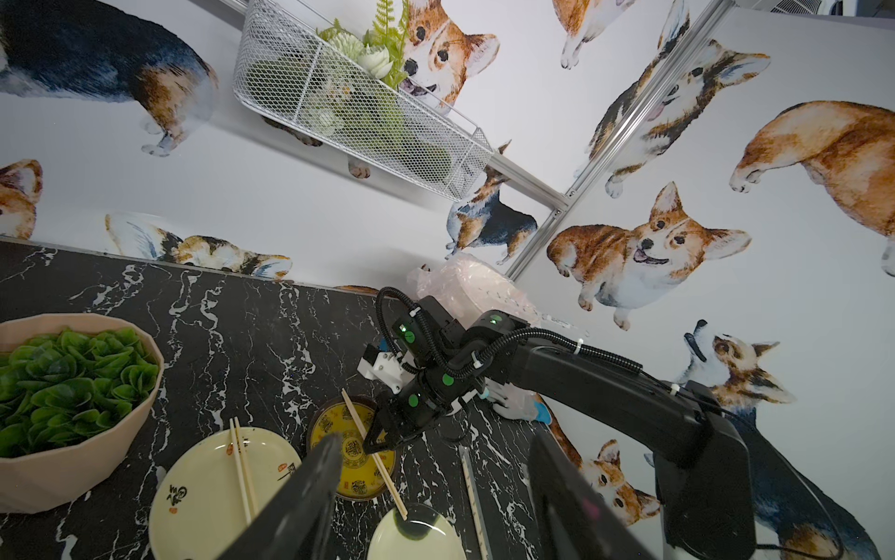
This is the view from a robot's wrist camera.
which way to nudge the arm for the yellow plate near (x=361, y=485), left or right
left
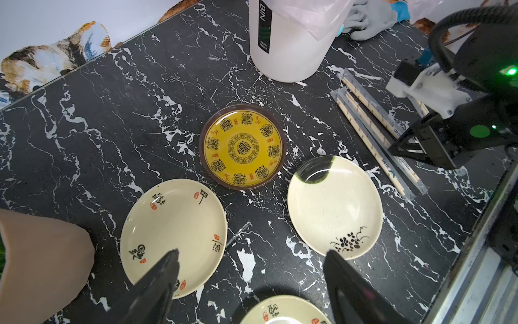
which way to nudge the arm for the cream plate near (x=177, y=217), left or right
left
